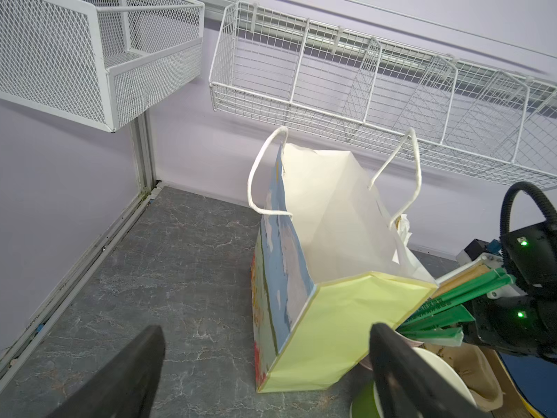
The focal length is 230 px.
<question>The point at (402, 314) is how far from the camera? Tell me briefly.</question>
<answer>Seen from the camera, the point at (402, 314) lies at a depth of 22.4 cm.</answer>
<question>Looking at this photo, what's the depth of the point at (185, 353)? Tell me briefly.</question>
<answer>From the lens, the point at (185, 353) is about 35.2 cm away.</answer>
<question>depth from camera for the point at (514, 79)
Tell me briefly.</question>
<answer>From the viewpoint of this photo, the point at (514, 79) is 39.2 cm away.</answer>
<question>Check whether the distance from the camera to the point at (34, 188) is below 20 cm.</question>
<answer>No</answer>
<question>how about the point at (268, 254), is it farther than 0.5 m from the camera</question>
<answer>No</answer>
